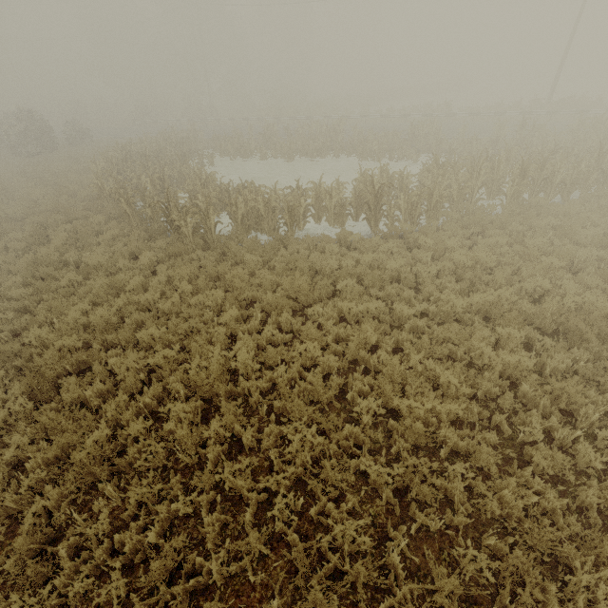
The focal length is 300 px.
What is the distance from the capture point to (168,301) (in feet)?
25.7

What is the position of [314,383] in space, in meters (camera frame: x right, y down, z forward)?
(0.19, 1.40, 5.38)

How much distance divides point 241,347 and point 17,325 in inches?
243

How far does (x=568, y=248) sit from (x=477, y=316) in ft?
13.5

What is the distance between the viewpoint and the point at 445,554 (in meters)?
3.87

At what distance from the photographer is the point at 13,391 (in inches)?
227

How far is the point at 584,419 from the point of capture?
5.07 m

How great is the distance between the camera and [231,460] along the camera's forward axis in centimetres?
498

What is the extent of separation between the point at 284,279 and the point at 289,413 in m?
3.82

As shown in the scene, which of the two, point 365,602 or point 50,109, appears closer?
point 365,602

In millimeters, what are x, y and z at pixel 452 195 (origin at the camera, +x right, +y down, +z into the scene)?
(5804, -4246, 11867)

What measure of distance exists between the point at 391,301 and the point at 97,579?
7414 mm

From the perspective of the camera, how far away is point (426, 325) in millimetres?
7258

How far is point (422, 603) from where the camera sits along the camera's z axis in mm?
3525

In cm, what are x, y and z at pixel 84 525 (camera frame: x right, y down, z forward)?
(-309, 312, 428)

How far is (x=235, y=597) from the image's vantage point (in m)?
3.66

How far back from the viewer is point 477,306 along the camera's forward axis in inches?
285

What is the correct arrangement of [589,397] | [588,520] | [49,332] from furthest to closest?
1. [49,332]
2. [589,397]
3. [588,520]

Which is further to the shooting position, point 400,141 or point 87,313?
point 400,141

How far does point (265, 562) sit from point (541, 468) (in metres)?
4.07

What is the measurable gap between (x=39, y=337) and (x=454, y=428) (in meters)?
9.08

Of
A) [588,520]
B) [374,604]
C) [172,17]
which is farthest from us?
[172,17]
